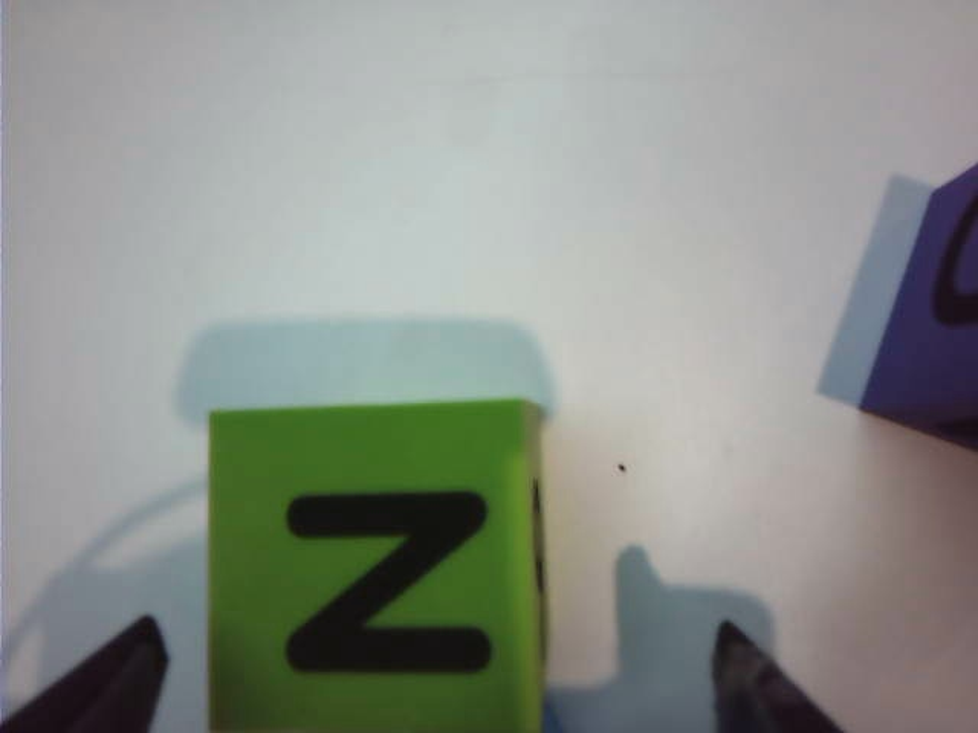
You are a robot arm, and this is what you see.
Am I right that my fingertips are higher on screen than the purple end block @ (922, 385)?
No.

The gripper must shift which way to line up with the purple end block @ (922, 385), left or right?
That's right.

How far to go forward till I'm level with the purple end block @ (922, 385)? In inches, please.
Roughly 1.8 in.

